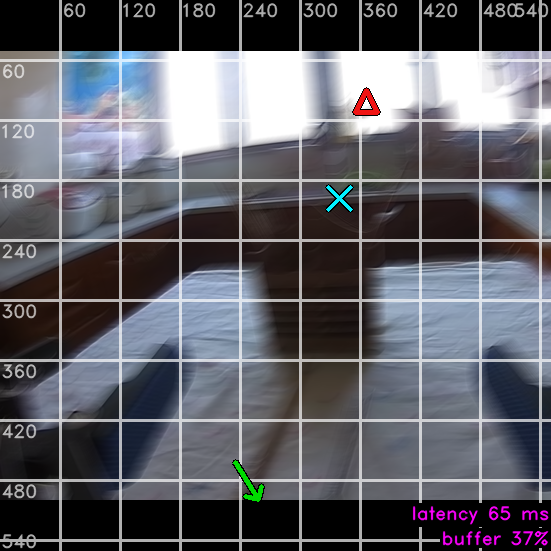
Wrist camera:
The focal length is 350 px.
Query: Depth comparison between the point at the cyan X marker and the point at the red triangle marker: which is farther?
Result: point at the red triangle marker
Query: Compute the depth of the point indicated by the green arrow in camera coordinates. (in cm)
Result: 24.7
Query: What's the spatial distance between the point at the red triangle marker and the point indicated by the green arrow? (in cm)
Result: 224.5
